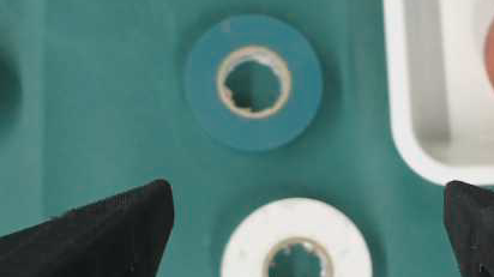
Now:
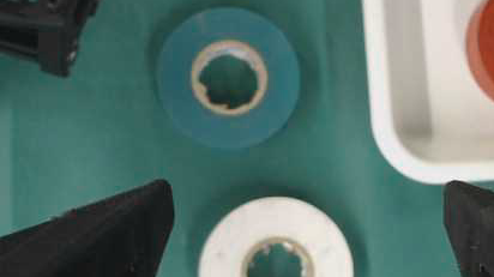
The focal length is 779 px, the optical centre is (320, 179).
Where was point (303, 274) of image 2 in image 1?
[323, 273]
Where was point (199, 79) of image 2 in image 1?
[225, 83]
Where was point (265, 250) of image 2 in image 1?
[285, 249]
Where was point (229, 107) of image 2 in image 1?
[253, 110]
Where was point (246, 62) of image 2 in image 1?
[270, 68]
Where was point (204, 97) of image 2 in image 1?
[229, 101]
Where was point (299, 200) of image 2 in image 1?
[319, 201]
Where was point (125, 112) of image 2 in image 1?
[152, 113]
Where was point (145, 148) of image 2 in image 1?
[171, 148]
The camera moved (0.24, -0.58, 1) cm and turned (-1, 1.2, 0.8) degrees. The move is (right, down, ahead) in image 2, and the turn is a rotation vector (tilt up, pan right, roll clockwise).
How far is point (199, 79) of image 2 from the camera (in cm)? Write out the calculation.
Same point in image 1: (225, 83)
Lens distortion: small
Corrected for the turn = (225, 83) rotated by (1, -1.2, -0.8) degrees = (207, 70)
Disparity in y = 70 − 79 = -9 px, too small to triangulate
Estimated depth ≈ 38.7 cm
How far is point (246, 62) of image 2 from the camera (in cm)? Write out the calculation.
Same point in image 1: (270, 68)
Lens distortion: small
Corrected for the turn = (270, 68) rotated by (1, -1.2, -0.8) degrees = (252, 55)
Disparity in y = 55 − 62 = -7 px, too small to triangulate
Estimated depth ≈ 39.5 cm
